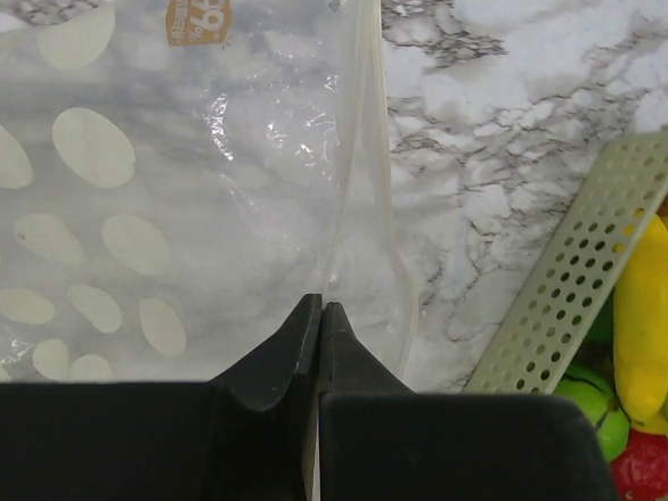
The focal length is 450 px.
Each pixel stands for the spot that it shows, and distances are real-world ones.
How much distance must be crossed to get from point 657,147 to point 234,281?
32.1 centimetres

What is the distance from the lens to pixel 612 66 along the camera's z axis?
37.2 centimetres

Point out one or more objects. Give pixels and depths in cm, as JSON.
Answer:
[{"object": "zip-top bag", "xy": [144, 182], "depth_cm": 28.2}, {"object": "bananas", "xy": [645, 319], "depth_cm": 29.2}, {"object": "basket", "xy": [570, 285], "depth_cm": 32.8}]

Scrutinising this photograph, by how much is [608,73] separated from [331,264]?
11.29 inches

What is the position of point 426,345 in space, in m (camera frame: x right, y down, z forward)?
(0.075, 0.077, 0.358)

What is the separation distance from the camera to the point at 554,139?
14.39 inches

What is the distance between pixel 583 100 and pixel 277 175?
0.870ft

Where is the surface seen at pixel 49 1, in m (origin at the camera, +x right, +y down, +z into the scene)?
(-0.163, -0.142, 0.256)

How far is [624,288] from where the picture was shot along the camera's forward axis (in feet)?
0.989

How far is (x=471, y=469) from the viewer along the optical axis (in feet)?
0.094

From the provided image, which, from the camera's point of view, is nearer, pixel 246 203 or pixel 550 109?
pixel 246 203

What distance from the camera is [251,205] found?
30.2 centimetres

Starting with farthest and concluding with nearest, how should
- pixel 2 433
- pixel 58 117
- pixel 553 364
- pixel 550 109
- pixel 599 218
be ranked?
pixel 550 109
pixel 599 218
pixel 553 364
pixel 58 117
pixel 2 433

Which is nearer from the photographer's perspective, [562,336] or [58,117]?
[58,117]

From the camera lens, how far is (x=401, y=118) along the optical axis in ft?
1.068

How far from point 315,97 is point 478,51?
134mm

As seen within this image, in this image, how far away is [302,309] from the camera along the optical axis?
0.130 metres

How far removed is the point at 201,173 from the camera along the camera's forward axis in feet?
0.952
